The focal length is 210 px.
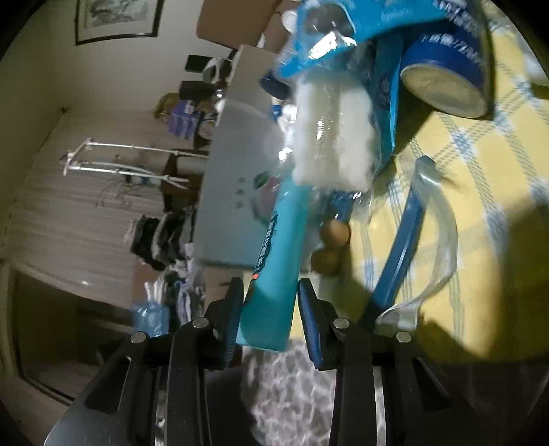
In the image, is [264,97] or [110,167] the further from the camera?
[110,167]

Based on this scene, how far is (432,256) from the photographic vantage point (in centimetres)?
8.4

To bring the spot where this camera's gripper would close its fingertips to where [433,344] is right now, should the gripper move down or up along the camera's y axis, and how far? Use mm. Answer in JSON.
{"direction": "down", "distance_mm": 23}

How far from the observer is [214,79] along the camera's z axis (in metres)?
1.07

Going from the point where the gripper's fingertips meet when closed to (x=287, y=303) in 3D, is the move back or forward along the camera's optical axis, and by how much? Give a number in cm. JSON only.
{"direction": "back", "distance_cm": 2.2}

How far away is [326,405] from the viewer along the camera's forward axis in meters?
0.13

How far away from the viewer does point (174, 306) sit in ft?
2.77

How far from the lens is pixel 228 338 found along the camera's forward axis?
72mm

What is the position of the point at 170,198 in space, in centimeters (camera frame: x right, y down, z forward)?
(-73.9, -21.8, 143.4)

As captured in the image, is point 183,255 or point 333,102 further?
point 183,255

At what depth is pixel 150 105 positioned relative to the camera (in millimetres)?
1647

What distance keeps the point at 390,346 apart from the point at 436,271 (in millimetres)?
47

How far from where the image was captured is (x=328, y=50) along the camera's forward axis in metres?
0.07

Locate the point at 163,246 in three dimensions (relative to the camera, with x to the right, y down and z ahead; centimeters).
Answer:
(-56.8, 10.3, 102.6)

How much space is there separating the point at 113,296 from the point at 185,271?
80.7 cm

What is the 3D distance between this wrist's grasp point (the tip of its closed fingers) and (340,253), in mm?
62

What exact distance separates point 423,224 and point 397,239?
0.02 m

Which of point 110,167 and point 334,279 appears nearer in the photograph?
point 334,279

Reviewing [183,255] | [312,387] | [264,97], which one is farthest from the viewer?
[183,255]

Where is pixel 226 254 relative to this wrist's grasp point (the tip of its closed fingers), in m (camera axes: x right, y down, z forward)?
(-0.033, -0.016, 0.025)

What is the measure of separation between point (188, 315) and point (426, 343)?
916 millimetres

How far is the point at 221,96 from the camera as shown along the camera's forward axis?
32.9 cm

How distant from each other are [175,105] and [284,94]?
6.206 ft

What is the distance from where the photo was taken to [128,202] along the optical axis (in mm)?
1374

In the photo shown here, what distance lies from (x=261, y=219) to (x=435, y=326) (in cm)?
14.8

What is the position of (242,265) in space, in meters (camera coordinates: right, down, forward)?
(-0.020, 0.028, 0.157)

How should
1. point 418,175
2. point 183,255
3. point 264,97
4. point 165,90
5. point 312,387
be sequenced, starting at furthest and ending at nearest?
point 165,90
point 183,255
point 264,97
point 312,387
point 418,175
